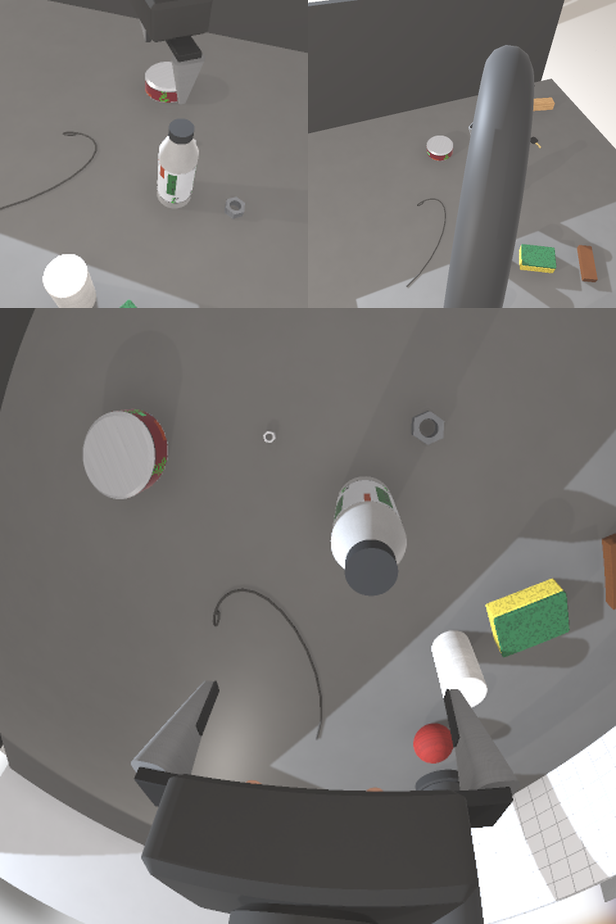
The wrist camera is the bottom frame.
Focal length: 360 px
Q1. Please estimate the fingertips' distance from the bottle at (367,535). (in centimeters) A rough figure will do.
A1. 10 cm

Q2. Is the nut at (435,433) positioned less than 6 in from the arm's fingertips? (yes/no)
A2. No

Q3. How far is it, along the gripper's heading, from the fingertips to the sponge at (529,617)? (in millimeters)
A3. 185 mm

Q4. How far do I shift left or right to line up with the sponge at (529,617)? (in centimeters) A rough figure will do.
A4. 19 cm right

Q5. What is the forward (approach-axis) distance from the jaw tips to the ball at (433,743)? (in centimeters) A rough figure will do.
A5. 17 cm

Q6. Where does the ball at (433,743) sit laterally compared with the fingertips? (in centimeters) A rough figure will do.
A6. 12 cm right

